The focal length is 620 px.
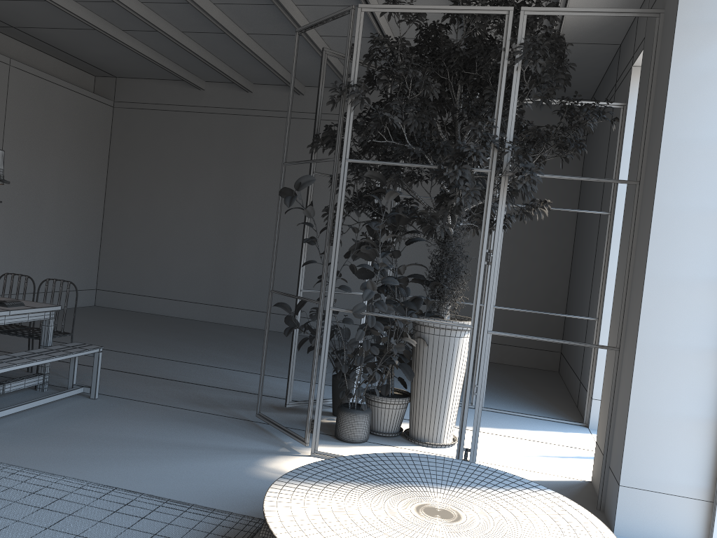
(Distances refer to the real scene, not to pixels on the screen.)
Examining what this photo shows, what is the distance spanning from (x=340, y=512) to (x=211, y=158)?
30.4ft

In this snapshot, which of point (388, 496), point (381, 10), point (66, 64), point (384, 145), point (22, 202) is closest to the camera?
point (388, 496)

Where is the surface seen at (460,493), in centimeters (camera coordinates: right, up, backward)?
(54, -119, -330)

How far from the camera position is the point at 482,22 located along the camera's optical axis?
4818 mm

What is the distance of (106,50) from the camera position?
32.6ft

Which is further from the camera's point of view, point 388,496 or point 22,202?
point 22,202

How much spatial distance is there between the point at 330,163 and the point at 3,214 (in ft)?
17.0

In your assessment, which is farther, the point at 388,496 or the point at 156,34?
the point at 156,34

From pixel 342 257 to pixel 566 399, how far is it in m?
4.49

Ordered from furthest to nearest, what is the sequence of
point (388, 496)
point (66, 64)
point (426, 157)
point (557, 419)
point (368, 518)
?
point (66, 64), point (557, 419), point (426, 157), point (388, 496), point (368, 518)

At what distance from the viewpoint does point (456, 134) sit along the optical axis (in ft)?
17.4

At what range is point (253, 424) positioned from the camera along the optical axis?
5354 millimetres

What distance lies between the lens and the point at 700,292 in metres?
3.76

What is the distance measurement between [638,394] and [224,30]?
21.5ft

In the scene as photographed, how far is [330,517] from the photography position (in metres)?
2.83

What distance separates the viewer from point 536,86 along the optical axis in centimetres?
466

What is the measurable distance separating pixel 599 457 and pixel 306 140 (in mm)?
7683

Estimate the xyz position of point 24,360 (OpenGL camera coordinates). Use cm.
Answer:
(-256, -70, -477)

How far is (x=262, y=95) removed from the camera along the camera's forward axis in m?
11.0

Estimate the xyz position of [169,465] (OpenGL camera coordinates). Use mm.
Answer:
(-1289, -1337, -4227)

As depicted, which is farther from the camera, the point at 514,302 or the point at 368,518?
the point at 514,302

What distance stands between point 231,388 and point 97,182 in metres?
6.68

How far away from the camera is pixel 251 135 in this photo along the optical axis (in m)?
11.1
